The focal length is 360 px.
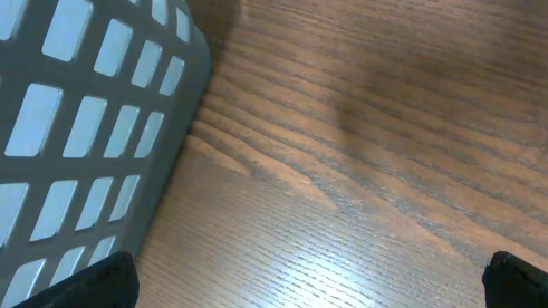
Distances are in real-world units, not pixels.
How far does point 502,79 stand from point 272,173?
0.142 m

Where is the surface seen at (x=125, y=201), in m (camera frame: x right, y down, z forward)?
(-0.078, 0.025, 0.199)

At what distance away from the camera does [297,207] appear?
0.720 feet

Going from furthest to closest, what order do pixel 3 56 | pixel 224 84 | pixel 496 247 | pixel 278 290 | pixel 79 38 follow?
pixel 224 84 > pixel 278 290 > pixel 496 247 > pixel 79 38 > pixel 3 56

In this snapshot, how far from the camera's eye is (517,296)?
7.3cm

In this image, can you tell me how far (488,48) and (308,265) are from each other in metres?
0.161

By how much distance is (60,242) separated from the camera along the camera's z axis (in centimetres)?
16.4

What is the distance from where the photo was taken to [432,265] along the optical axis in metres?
0.193

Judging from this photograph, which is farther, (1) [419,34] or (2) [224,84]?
(2) [224,84]

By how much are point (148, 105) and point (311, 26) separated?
4.32 inches

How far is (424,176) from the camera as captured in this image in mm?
197

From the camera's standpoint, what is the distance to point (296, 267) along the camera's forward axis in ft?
0.711

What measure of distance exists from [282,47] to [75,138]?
13.2 centimetres

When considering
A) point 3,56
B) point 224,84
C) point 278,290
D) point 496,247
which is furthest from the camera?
point 224,84

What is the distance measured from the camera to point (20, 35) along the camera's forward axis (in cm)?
11.0

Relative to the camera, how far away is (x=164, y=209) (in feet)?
0.814

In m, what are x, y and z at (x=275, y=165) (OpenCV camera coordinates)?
(0.001, 0.007, 0.226)

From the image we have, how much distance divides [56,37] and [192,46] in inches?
3.49

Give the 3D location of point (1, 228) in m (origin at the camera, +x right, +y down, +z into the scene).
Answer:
(-0.092, 0.025, 0.132)

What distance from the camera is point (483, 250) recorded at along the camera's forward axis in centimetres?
18.5

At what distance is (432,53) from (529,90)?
55 millimetres

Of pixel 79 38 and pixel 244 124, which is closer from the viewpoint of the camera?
pixel 79 38

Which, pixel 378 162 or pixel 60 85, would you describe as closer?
pixel 60 85
